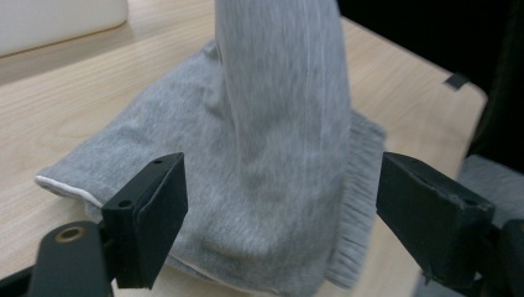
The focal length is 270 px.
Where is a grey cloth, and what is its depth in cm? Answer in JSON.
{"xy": [260, 186], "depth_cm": 15.1}
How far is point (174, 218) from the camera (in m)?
0.09
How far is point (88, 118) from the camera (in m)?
0.22
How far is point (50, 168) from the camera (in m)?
0.17
